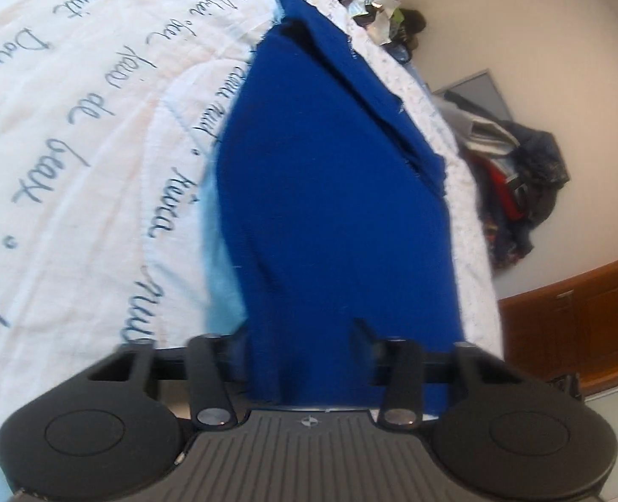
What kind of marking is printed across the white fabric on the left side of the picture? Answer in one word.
Writing
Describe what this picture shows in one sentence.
A black gripper is positioned at the end of a folded royal-blue cloth item lying on a white bedspread with cursive lettering, with a pile of dark clothes and a brown wooden door in the background.
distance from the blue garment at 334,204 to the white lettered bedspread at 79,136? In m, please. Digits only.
0.19
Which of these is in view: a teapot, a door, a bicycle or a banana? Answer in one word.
Door
